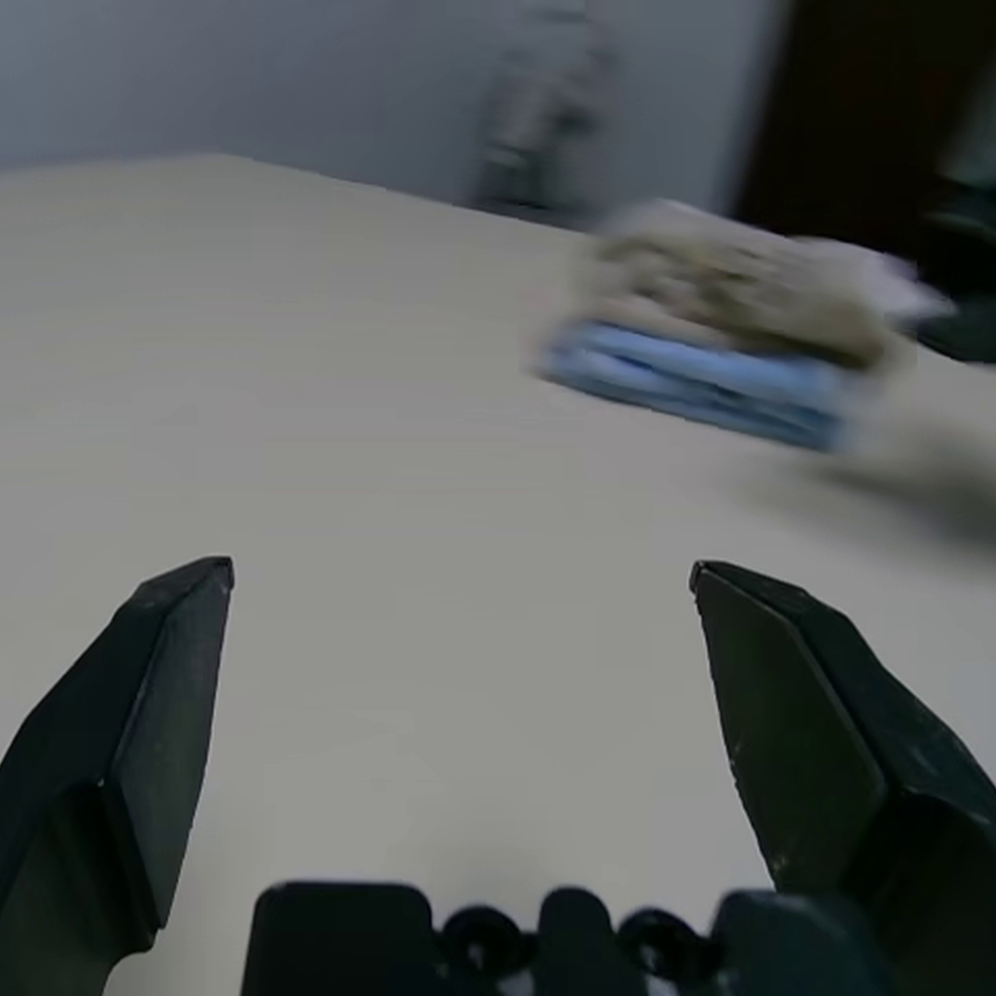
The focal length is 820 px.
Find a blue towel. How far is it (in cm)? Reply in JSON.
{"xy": [789, 399], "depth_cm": 43.5}
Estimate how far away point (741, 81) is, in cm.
174.4
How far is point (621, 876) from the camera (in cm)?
20.2
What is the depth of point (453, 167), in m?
1.651
